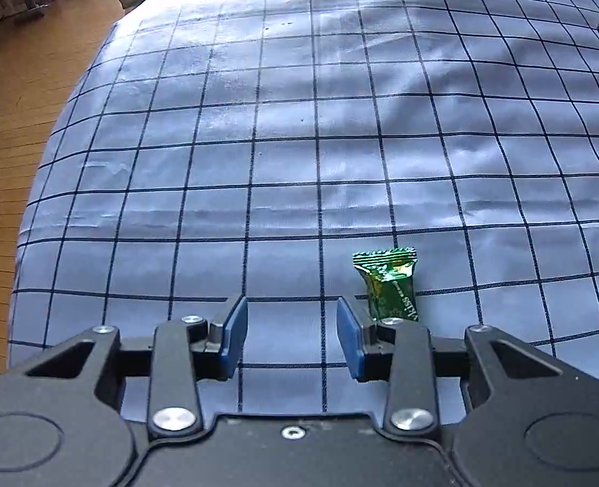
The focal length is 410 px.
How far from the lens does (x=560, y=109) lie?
0.249 meters

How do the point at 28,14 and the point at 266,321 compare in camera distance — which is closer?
the point at 266,321

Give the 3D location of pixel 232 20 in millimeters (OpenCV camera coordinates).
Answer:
(-59, -193, 314)

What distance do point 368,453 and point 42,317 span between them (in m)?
0.230

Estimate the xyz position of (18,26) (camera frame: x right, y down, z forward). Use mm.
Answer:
(-1624, -1195, 1670)

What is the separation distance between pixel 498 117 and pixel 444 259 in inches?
4.67

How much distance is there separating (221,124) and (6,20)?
2.654m

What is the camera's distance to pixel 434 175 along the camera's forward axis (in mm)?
234

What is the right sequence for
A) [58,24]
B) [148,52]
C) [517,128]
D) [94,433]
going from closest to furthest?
[94,433] < [517,128] < [148,52] < [58,24]

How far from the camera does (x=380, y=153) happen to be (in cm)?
24.4

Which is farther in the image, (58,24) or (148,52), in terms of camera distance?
(58,24)

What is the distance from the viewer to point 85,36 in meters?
1.484

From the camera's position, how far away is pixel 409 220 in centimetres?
22.3

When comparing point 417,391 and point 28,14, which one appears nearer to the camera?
point 417,391

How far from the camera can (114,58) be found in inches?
12.20

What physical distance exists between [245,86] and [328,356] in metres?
0.196

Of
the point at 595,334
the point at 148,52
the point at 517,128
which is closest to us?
the point at 595,334

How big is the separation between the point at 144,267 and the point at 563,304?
0.238 m

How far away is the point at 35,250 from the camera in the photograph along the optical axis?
9.17 inches

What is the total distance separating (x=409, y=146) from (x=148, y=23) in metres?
0.274

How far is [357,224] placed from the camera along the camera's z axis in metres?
0.224

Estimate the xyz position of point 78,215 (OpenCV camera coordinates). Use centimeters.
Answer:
(-14.5, -1.6, 24.0)

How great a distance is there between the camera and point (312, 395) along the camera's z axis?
0.614ft
